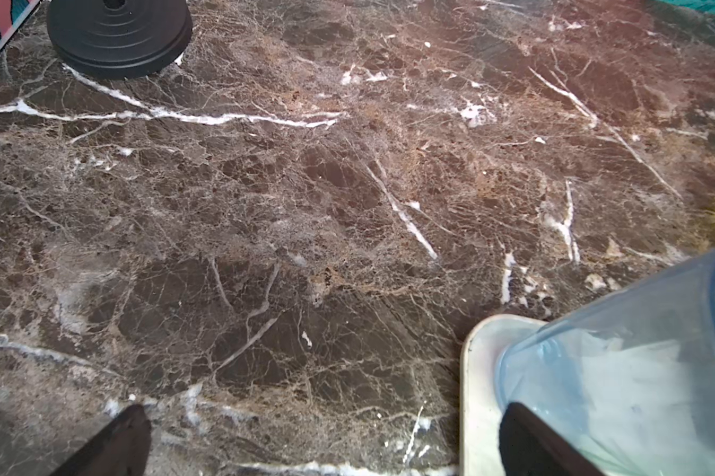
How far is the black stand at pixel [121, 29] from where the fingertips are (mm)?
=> Distance is 322 millimetres.
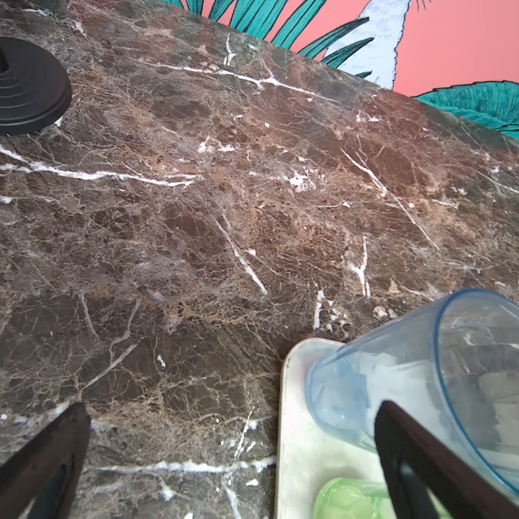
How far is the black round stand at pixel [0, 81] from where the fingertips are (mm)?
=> Distance is 342 millimetres.
